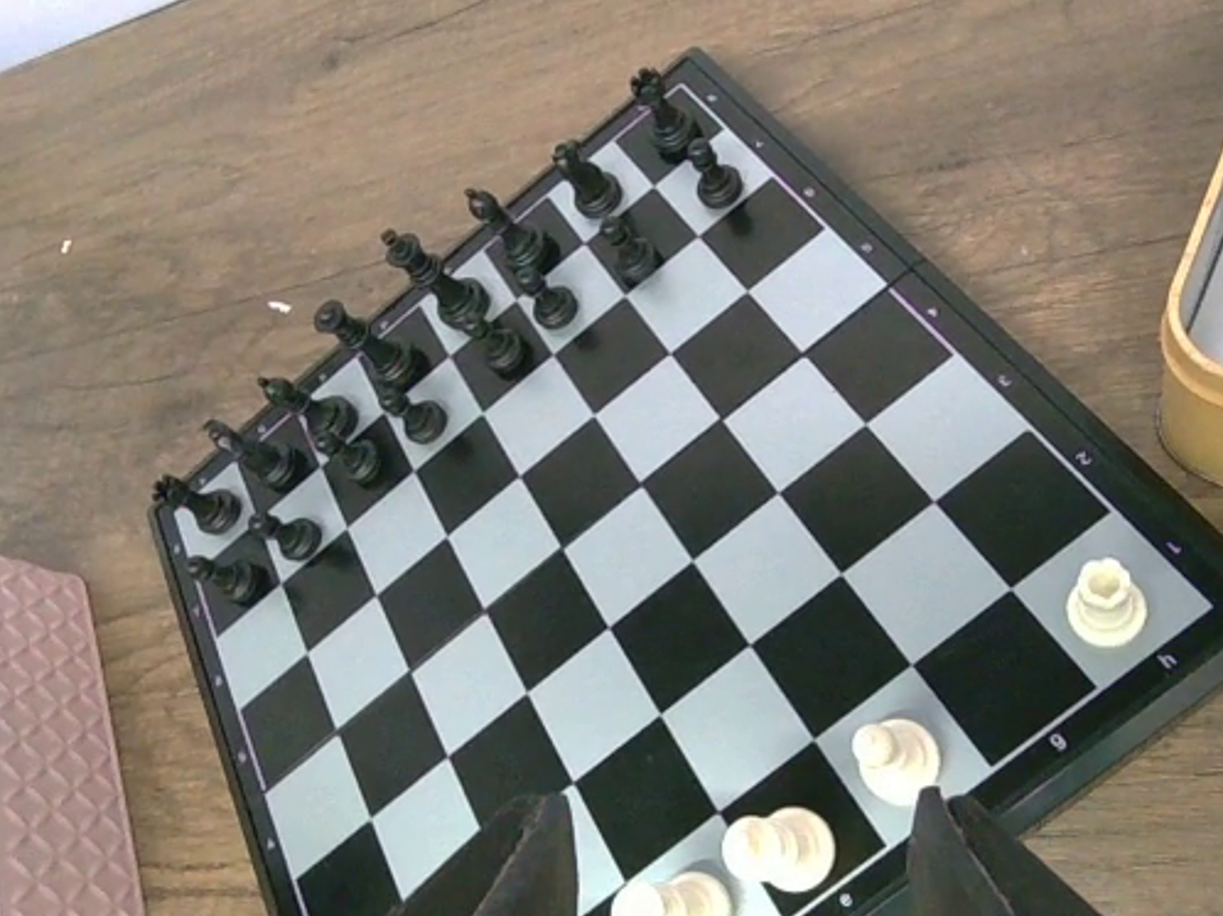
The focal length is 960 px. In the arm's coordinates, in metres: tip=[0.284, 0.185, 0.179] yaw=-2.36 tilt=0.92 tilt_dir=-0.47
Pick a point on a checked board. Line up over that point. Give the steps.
Checked board: at (774, 504)
Spot straight below the gripper: (989, 904)
Gap right in the picture ≈ -0.046 m
Gap up in the picture ≈ 0.107 m
Picture right, in the arm's axes = (cos(yaw), sin(yaw)) = (cos(-2.36), sin(-2.36)) = (-0.710, -0.704)
Picture up, in the arm's axes = (-sin(yaw), cos(yaw)) = (0.704, -0.710)
Move = gap right · picture right + gap up · picture up = -0.046 · (-0.710, -0.704) + 0.107 · (0.704, -0.710) = (0.108, -0.044) m
Goal = tip + move = (0.284, 0.185) + (0.108, -0.044) = (0.392, 0.141) m
Distance to move = √(0.108² + (-0.044)²) = 0.117 m
Lined up already (within 0.02 m)? 0.117 ≥ 0.02, so no
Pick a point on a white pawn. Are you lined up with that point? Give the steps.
White pawn: at (895, 750)
Spot straight below the gripper: (989, 904)
Gap right in the picture ≈ -0.011 m
Gap up in the picture ≈ 0.030 m
Picture right, in the arm's axes = (cos(yaw), sin(yaw)) = (cos(-2.36), sin(-2.36)) = (-0.710, -0.704)
Picture up, in the arm's axes = (-sin(yaw), cos(yaw)) = (0.704, -0.710)
Move = gap right · picture right + gap up · picture up = -0.011 · (-0.710, -0.704) + 0.030 · (0.704, -0.710) = (0.029, -0.014) m
Goal = tip + move = (0.284, 0.185) + (0.029, -0.014) = (0.313, 0.171) m
Distance to move = √(0.029² + (-0.014)²) = 0.032 m
Lined up (within 0.02 m)? 0.032 ≥ 0.02, so no
